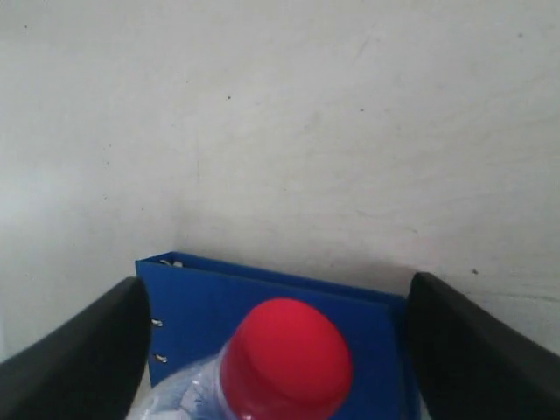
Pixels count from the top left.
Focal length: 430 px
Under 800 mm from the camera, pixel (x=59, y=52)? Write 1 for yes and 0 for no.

1

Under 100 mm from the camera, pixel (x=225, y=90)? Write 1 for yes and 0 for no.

0

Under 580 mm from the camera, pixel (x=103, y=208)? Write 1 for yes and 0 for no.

1

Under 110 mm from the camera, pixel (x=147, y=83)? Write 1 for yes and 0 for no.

0

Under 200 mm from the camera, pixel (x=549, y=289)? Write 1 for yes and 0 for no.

1

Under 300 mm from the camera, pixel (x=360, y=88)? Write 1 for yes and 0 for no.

1

